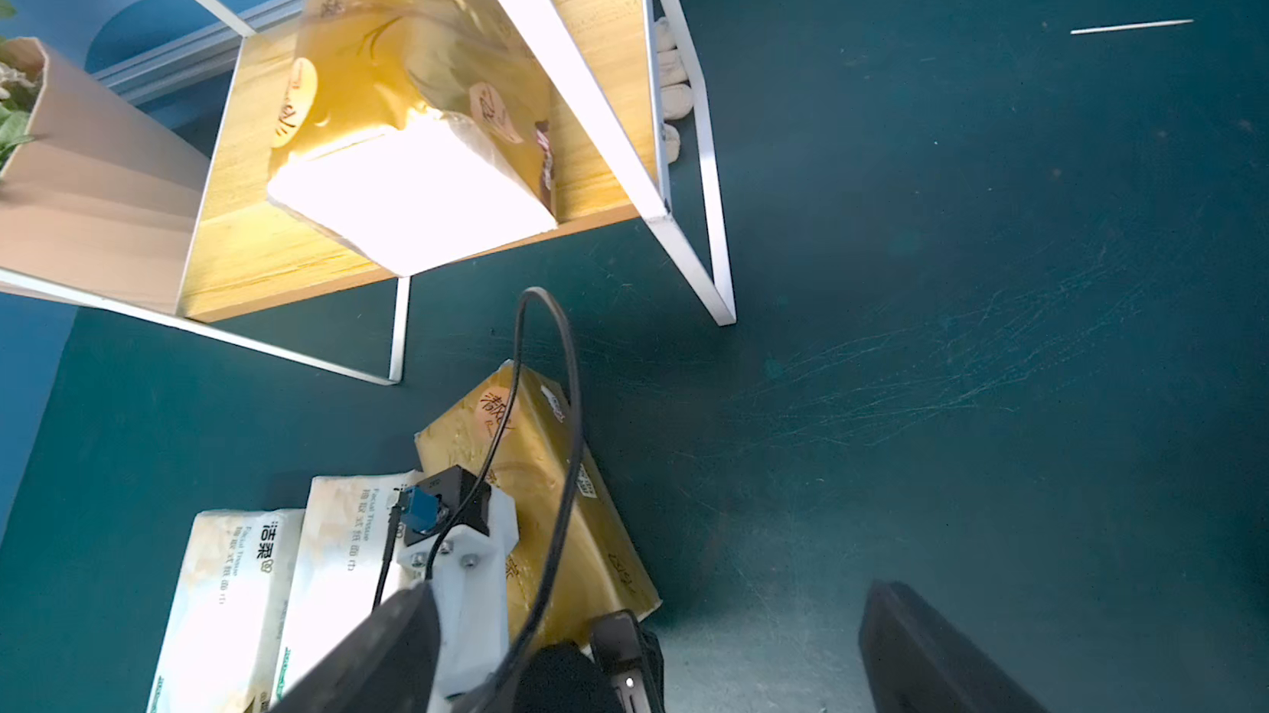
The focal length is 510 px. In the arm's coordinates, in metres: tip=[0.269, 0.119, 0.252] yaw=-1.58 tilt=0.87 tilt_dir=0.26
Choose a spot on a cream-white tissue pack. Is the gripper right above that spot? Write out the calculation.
Cream-white tissue pack: pixel (230, 600)
Spot straight below the gripper: (767, 574)
Offset right in the picture ≈ -0.368 m
Offset up in the picture ≈ -0.021 m
Picture right, in the arm's axes = (cos(yaw), sin(yaw)) = (cos(-1.58), sin(-1.58)) = (-0.009, -1.000)
Picture up, in the arm's axes = (-sin(yaw), cos(yaw)) = (1.000, -0.009)
Move = offset right × picture right + offset up × picture up = -0.368 × (-0.009, -1.000) + (-0.021) × (1.000, -0.009) = (-0.018, 0.368) m
Goal = tip + move = (0.269, 0.119) + (-0.018, 0.368) = (0.251, 0.487) m
Distance to move = √((-0.018)² + 0.368²) = 0.368 m
Lined up (within 0.02 m)? 0.368 ≥ 0.02, so no
